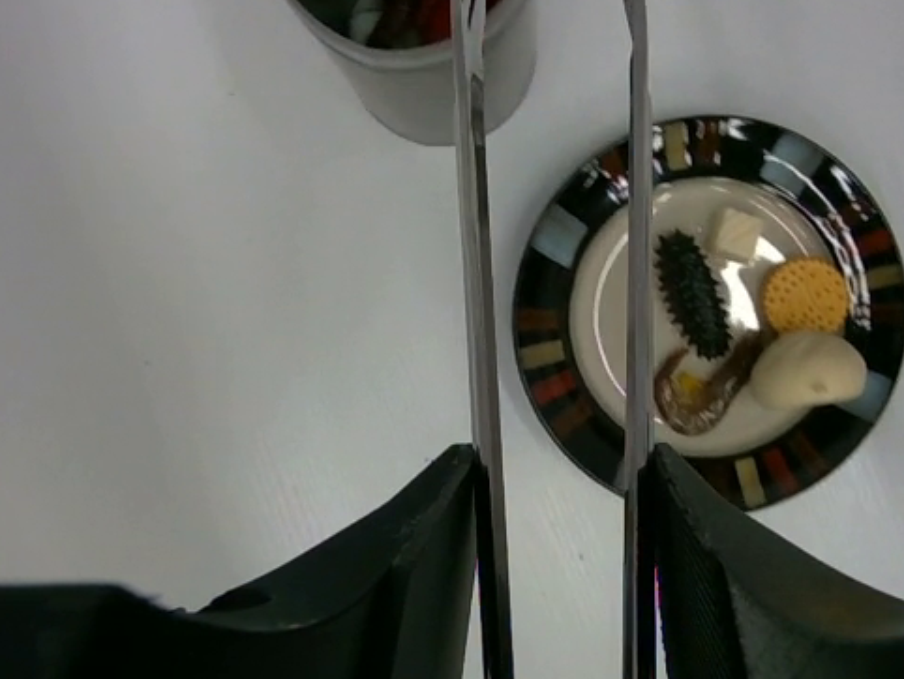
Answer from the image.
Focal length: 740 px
| fingertip-to-round orange cracker at (805, 295) distance | 0.305 metres. |
| Euclidean distance to the pale dumpling at (811, 366) from fingertips | 0.259 metres. |
| the cream cube at (736, 229) left or right of hand | Right. |
| fingertip plane to the cream cube at (736, 229) | 0.240 metres. |
